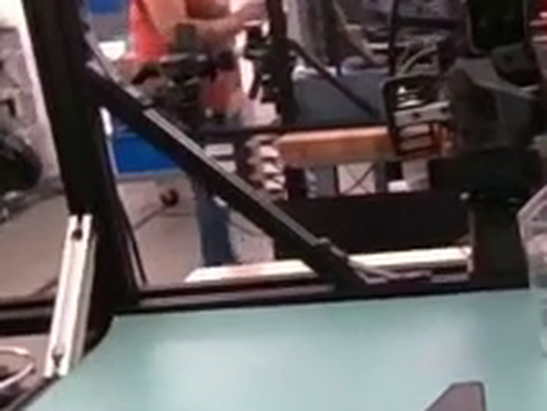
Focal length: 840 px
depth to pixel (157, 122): 81 centimeters
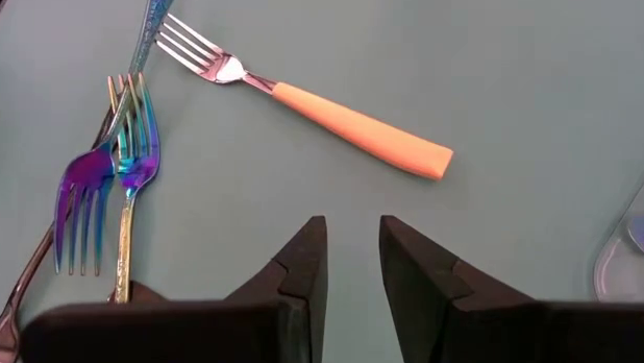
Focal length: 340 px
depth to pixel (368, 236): 18 centimeters
